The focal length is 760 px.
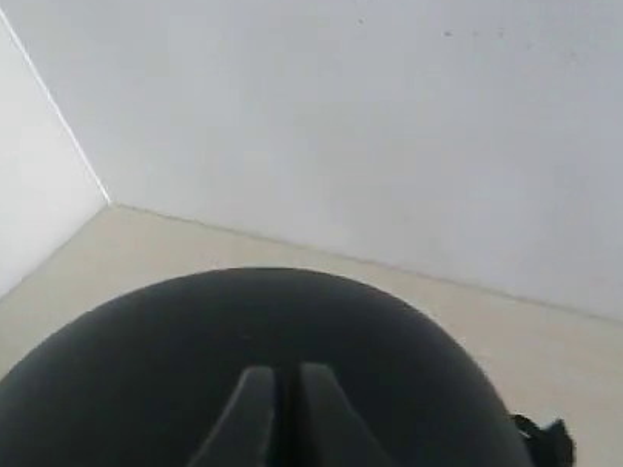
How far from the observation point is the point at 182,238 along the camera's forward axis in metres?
0.95

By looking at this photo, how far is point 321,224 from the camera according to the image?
0.80 metres

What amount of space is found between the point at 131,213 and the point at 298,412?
95.6 centimetres

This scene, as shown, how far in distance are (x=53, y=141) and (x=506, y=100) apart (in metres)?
0.60

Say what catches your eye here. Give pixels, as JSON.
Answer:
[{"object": "shell", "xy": [185, 389]}]

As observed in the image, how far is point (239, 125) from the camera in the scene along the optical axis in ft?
2.49

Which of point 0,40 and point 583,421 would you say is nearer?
point 583,421

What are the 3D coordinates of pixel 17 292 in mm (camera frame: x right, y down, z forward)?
(-373, 74, 960)

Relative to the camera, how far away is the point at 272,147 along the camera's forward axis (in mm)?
754

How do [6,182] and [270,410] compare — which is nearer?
[270,410]

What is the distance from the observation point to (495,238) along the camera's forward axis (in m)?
0.68

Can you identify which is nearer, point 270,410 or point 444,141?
point 270,410

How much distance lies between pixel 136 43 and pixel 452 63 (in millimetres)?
340

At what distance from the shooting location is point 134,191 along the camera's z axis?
979 millimetres

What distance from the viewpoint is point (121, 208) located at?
1.04 meters

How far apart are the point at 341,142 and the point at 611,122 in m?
0.24

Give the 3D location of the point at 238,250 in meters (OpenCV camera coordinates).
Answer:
(-0.086, 0.020, 0.893)

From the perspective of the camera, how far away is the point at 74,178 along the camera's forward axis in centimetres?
99.0
